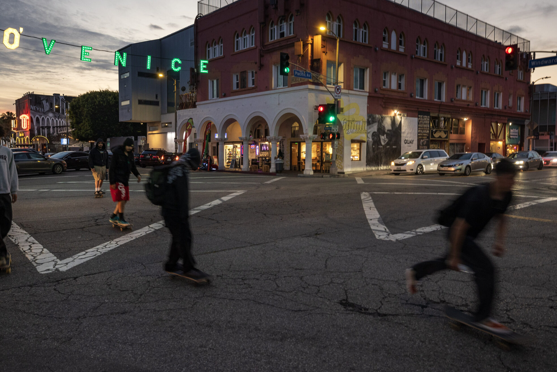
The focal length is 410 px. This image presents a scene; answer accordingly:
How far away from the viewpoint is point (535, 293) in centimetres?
483

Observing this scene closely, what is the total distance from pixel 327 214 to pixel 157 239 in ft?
14.4

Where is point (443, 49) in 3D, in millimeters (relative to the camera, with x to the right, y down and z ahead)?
(13708, -11391, 34164)

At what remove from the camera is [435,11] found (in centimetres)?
3370

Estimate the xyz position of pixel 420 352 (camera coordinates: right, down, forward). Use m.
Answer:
(1.17, 1.36, 3.44)

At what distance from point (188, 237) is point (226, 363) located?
6.55 feet

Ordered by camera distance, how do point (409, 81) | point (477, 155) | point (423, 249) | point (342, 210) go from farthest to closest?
point (409, 81) > point (477, 155) > point (342, 210) > point (423, 249)

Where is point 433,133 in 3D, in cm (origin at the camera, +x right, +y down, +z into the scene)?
(1259, -429, 3369)

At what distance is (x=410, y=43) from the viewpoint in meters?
31.5

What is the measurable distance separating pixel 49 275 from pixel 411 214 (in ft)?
26.0

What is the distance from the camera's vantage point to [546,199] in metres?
13.6

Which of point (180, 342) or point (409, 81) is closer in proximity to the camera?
point (180, 342)

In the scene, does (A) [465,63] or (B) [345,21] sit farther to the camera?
(A) [465,63]

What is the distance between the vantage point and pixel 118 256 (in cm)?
623

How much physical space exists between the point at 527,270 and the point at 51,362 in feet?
19.0

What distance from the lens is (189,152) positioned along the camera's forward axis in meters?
5.09

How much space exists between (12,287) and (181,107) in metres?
34.5

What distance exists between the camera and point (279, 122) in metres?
28.5

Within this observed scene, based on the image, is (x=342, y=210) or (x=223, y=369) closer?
(x=223, y=369)

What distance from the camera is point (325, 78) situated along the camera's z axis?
86.5 feet

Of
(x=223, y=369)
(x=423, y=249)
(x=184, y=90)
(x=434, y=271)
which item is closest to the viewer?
(x=223, y=369)

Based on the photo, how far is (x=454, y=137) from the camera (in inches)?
1408

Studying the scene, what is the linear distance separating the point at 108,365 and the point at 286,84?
84.7 ft
